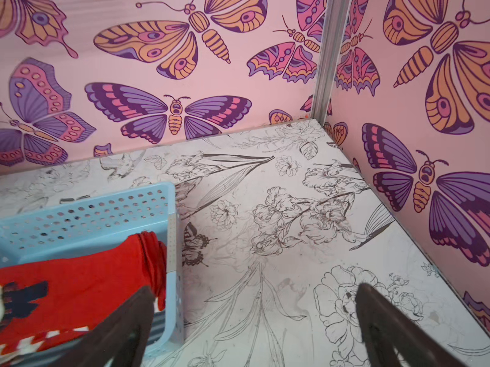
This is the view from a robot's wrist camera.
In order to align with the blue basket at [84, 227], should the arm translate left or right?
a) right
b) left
b
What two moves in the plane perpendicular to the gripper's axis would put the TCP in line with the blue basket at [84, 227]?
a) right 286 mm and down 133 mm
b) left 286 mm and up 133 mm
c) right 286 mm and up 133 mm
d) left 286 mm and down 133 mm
d
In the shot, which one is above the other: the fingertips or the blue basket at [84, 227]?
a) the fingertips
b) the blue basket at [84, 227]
b
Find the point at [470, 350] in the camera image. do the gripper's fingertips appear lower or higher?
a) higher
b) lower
a
